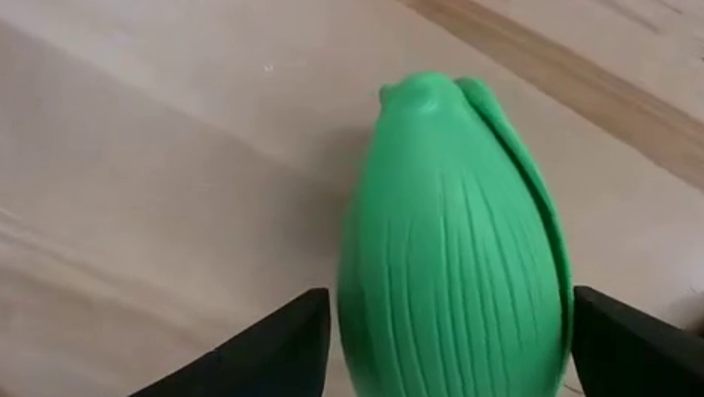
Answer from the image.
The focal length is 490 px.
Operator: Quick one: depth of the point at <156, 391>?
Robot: The depth is 6.5 centimeters.
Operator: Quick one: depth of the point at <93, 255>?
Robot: The depth is 13.8 centimeters.
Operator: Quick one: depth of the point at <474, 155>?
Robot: The depth is 8.4 centimeters.
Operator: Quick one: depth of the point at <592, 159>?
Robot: The depth is 11.1 centimeters.
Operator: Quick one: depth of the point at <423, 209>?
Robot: The depth is 8.4 centimeters.
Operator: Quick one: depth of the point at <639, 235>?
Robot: The depth is 11.7 centimeters.
